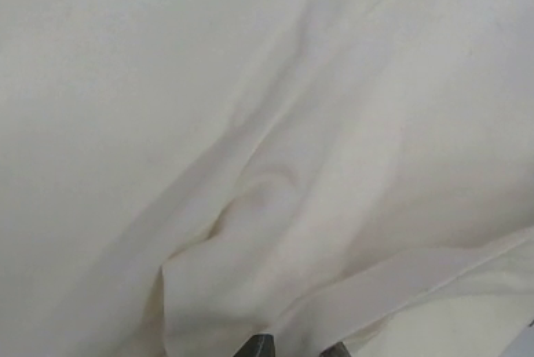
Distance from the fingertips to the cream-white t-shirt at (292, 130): 69 millimeters.
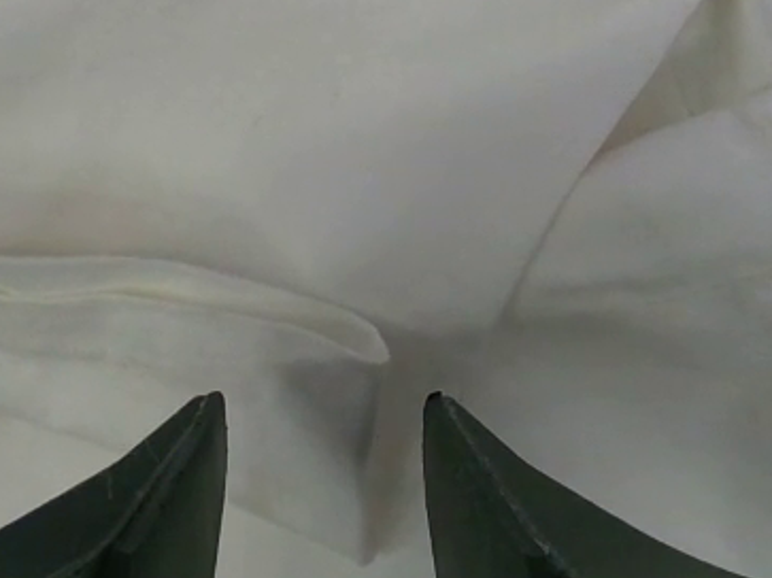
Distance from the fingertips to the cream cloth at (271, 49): 75 millimeters.
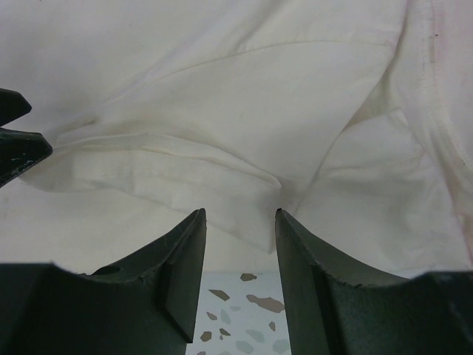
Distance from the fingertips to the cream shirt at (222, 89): 96 millimeters.
